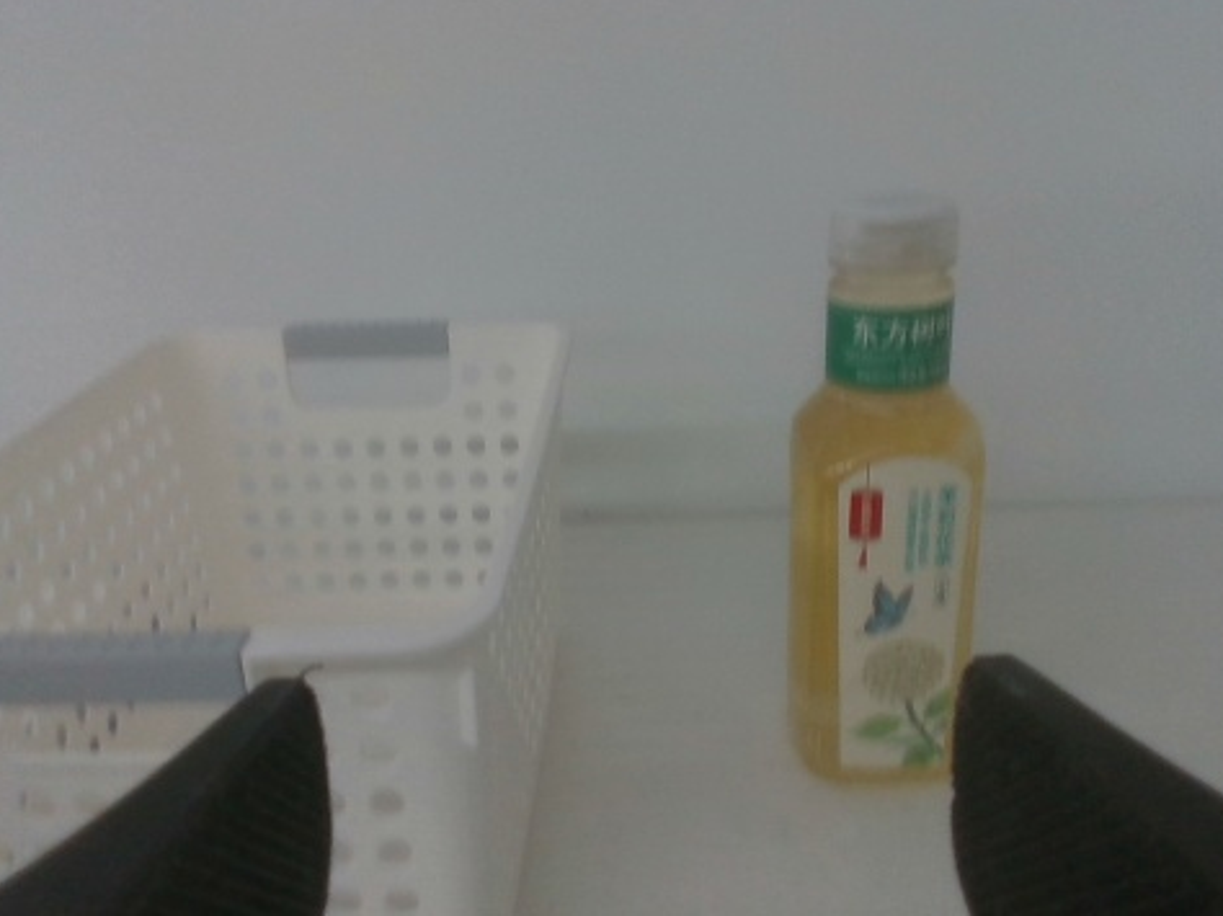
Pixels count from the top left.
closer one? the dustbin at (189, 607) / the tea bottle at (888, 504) The tea bottle
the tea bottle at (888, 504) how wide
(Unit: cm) About 6.1 centimeters
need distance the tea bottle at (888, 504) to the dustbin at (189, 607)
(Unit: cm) About 31.7 centimeters
